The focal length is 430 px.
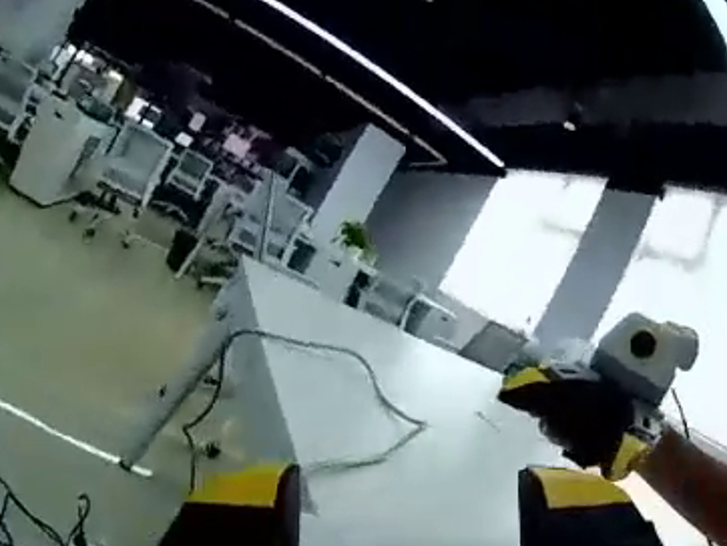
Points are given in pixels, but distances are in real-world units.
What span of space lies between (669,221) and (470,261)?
2395 millimetres

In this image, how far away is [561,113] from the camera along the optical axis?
3.344 metres

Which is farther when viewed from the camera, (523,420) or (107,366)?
(107,366)

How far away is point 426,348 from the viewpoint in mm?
999

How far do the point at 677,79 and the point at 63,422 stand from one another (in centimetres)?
373.6

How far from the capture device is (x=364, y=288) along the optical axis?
133.53 inches

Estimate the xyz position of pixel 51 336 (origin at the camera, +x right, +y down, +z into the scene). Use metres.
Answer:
(-1.409, 0.276, 1.491)

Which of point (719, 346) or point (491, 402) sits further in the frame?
point (719, 346)

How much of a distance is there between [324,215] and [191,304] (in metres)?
3.073

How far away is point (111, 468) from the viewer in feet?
3.418

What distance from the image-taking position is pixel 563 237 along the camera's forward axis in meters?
3.642

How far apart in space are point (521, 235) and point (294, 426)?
167.82 inches

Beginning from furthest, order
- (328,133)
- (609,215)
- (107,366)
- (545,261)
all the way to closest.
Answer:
(328,133) → (545,261) → (609,215) → (107,366)

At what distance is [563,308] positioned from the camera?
10.764 ft

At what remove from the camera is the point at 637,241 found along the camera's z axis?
2.844 meters

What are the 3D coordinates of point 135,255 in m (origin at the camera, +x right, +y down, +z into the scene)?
(-2.065, -0.152, 3.410)

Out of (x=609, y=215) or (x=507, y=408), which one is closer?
(x=507, y=408)

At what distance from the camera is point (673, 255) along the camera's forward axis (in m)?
2.511

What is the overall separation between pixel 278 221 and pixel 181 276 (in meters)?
1.233

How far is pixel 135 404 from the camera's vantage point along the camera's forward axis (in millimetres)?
1447

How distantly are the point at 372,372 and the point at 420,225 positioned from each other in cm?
549.7

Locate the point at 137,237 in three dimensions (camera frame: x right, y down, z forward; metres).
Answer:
(-2.352, -0.359, 3.917)

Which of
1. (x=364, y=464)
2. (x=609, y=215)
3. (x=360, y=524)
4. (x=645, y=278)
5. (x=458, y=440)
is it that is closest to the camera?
(x=360, y=524)
